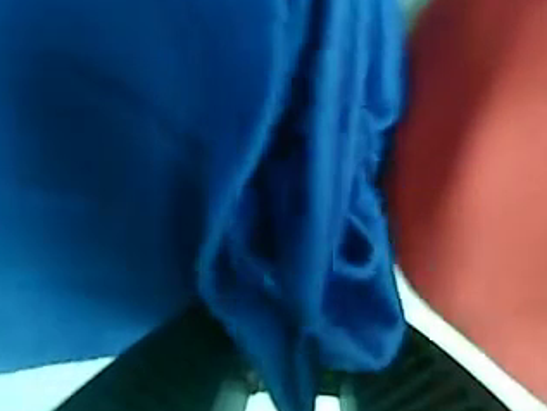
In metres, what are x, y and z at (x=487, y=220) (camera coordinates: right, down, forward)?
(0.026, 0.002, 0.092)

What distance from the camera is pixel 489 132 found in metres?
0.091

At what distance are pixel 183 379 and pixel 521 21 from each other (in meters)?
0.064

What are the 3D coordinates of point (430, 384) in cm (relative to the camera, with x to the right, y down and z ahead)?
(2.1, 2.4, 10.5)

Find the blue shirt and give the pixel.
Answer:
(80, 87)

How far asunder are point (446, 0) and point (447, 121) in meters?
0.017

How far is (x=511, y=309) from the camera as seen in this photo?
93 millimetres

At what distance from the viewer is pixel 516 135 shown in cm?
8.9

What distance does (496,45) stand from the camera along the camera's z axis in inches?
3.56

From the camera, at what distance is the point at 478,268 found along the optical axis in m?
0.094

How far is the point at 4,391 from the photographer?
0.578 feet

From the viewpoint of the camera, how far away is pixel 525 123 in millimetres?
89

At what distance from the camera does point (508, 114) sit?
8.9 cm
